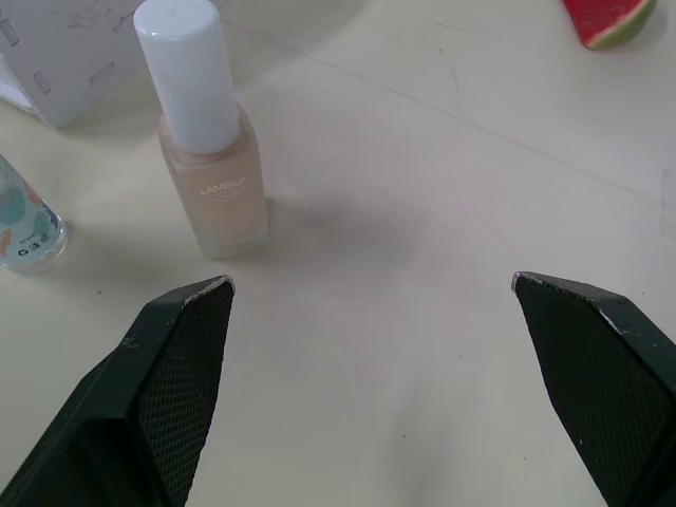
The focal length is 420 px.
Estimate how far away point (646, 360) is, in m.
0.061
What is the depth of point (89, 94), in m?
0.235
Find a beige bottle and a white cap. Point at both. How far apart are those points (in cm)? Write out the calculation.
Beige bottle: at (207, 137), depth ≈ 14.5 cm
White cap: at (180, 32), depth ≈ 11.3 cm
Gap across the image ≈ 2.1 cm
Depth gap = 14.5 - 11.3 = 3.2 cm
Distance = √(gap across the image² + depth gap²) = √(2.1² + 3.2²) = 3.8 cm
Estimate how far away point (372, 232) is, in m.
0.207
